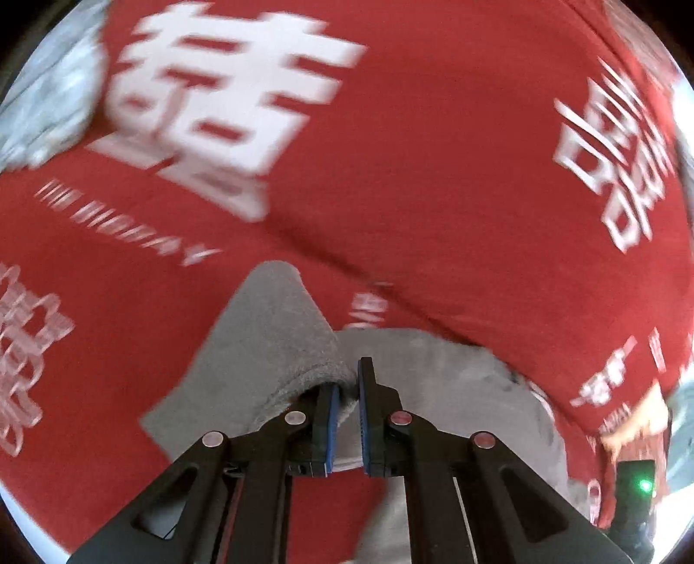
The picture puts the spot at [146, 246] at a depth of 277 mm.
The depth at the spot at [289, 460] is 64 mm.
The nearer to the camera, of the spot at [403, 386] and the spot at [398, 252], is the spot at [403, 386].
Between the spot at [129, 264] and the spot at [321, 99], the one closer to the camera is the spot at [129, 264].
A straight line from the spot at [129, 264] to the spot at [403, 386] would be 377 mm long.
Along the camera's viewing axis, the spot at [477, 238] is 344 mm out.
